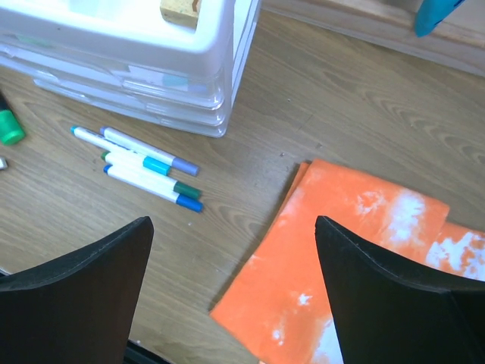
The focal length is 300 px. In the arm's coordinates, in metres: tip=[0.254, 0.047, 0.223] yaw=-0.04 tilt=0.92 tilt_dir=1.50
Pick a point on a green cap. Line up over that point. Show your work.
Green cap: at (12, 133)
Where the gripper would land: (232, 207)
Gap right in the picture ≈ -0.250 m
Gap up in the picture ≈ 0.088 m
Picture right, in the arm's axes = (cos(yaw), sin(yaw)) = (cos(-0.04), sin(-0.04)) = (0.999, -0.040)
Picture up, in the arm's axes = (-sin(yaw), cos(yaw)) = (0.040, 0.999)
Move = gap right * picture right + gap up * picture up = -0.250 * (0.999, -0.040) + 0.088 * (0.040, 0.999) = (-0.246, 0.098) m
Target = tip + move = (0.254, 0.047) + (-0.246, 0.098) = (0.008, 0.145) m
Length of the move = sqrt((-0.246)^2 + 0.098^2) = 0.265 m
Lined up before moving (within 0.02 m)? 0.265 >= 0.02, so no
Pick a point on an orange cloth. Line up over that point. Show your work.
Orange cloth: at (275, 307)
Where the gripper would land: (232, 207)
Gap right in the picture ≈ 0.049 m
Gap up in the picture ≈ -0.115 m
Picture right, in the arm's axes = (cos(yaw), sin(yaw)) = (cos(-0.04), sin(-0.04)) = (0.999, -0.040)
Picture up, in the arm's axes = (-sin(yaw), cos(yaw)) = (0.040, 0.999)
Move = gap right * picture right + gap up * picture up = 0.049 * (0.999, -0.040) + (-0.115) * (0.040, 0.999) = (0.044, -0.117) m
Target = tip + move = (0.254, 0.047) + (0.044, -0.117) = (0.298, -0.070) m
Length of the move = sqrt(0.044^2 + (-0.117)^2) = 0.125 m
Lined up before moving (within 0.02 m)? 0.125 >= 0.02, so no
